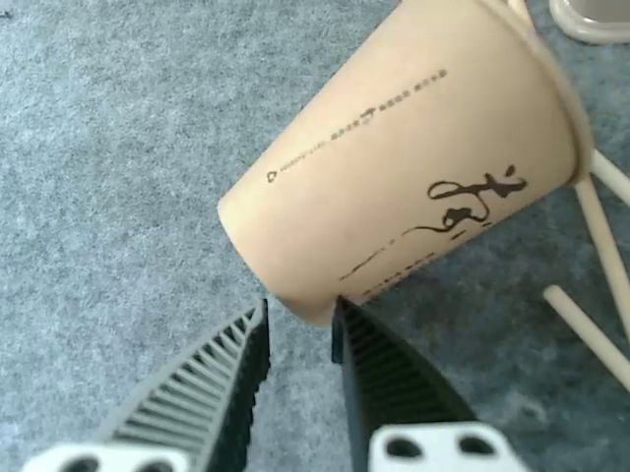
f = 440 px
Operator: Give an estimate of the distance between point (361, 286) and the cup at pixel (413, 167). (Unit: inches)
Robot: Estimated: 1.5 in.
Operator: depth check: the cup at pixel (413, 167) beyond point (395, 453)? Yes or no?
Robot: yes
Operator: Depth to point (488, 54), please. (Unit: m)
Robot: Depth: 0.100 m.
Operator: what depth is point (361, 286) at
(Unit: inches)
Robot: Roughly 5.1 in from the viewpoint.
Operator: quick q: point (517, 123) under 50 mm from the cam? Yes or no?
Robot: no
